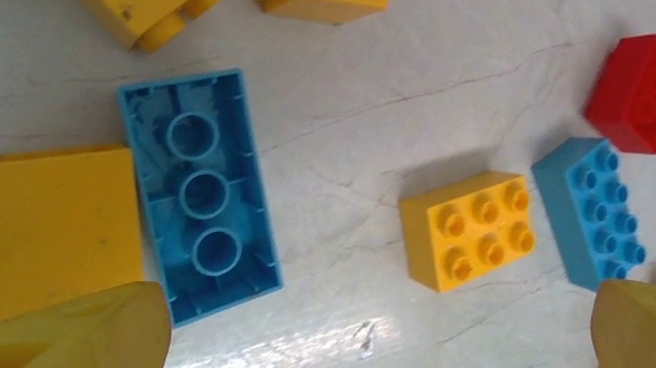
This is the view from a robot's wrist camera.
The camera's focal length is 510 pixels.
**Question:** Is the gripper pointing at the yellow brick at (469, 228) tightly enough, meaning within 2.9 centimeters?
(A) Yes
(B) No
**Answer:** B

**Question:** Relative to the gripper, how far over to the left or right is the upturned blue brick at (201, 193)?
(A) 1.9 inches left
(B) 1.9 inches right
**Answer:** A

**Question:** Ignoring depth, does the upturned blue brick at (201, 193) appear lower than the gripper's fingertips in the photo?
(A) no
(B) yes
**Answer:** A

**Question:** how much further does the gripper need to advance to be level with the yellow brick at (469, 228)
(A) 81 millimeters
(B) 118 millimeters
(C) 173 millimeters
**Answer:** A

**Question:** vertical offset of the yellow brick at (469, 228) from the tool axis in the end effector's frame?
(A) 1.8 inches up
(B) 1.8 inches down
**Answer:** B

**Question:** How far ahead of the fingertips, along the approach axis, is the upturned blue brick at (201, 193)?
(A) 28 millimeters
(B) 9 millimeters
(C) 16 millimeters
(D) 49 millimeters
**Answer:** D

